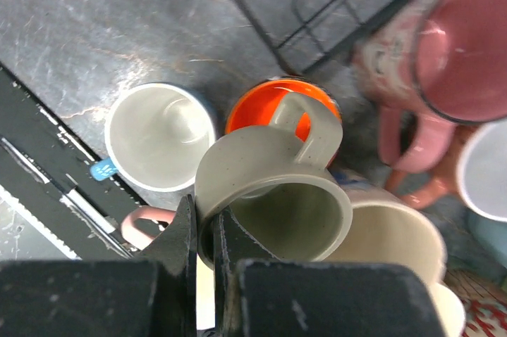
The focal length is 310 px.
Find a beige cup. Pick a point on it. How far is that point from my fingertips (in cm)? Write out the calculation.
Where the fingertips would meet: at (207, 203), depth ≈ 15.0 cm
Beige cup: at (263, 175), depth ≈ 11.1 cm
Ahead = object depth − fingertip depth = 11.1 − 15.0 = -3.9 cm
Right of the fingertips ≈ 2.1 cm
Down from the fingertips ≈ -1.4 cm
Total distance = √(ahead² + right² + down²) = √((-3.9)² + 2.1² + (-1.4)²) = 4.6 cm
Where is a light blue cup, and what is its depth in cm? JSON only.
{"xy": [491, 231], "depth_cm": 27.0}
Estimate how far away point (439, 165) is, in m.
0.22
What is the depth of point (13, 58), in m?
0.32
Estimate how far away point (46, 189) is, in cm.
36.2
